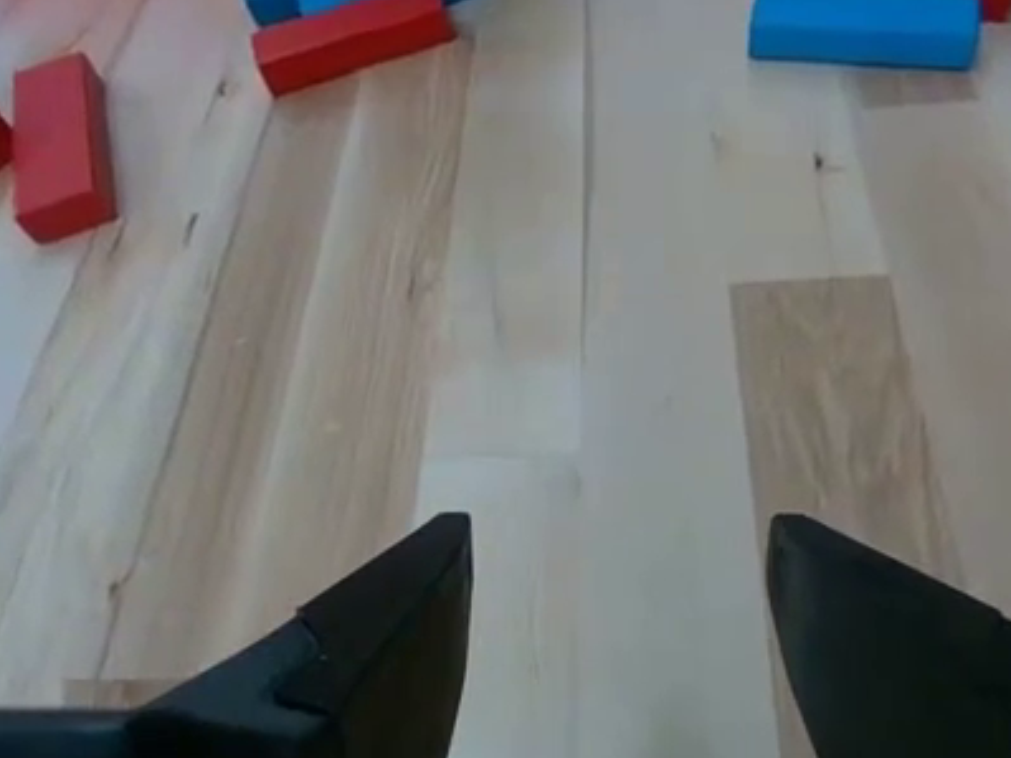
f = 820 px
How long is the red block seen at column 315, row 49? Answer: Around 7.3cm
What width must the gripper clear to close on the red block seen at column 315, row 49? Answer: Around 2.5cm
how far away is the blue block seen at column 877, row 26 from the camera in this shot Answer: Around 27.6cm
